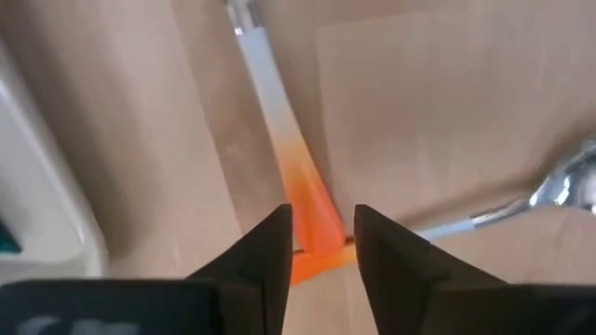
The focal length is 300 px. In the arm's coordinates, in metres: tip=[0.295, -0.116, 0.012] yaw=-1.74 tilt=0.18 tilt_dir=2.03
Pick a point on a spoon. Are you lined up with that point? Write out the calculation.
Spoon: at (559, 186)
Going straight down, the gripper lands at: (328, 189)
Gap right in the picture: about 0.086 m
Gap up in the picture: about 0.009 m
Picture right, in the arm's axes = (cos(yaw), sin(yaw)) = (cos(-1.74), sin(-1.74)) = (-0.168, -0.986)
Picture up, in the arm's axes = (-sin(yaw), cos(yaw)) = (0.986, -0.168)
Move = gap right * picture right + gap up * picture up = 0.086 * (-0.168, -0.986) + 0.009 * (0.986, -0.168) = (-0.006, -0.086) m
Goal = tip + move = (0.295, -0.116) + (-0.006, -0.086) = (0.289, -0.202) m
Length of the move = sqrt((-0.006)^2 + (-0.086)^2) = 0.086 m
Lined up (within 0.02 m)? 0.086 >= 0.02, so no
